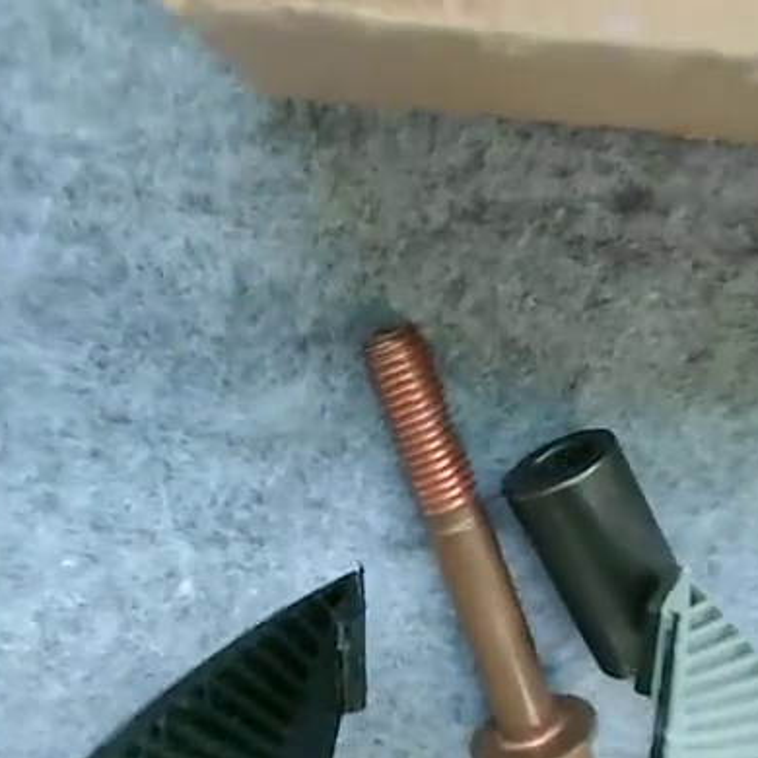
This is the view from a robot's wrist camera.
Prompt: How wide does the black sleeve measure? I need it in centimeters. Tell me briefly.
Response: It measures about 1.6 cm.

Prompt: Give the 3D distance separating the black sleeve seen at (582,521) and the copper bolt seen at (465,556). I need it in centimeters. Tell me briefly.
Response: 1.7 cm

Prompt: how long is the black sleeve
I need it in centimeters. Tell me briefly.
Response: 3.0 cm end to end.

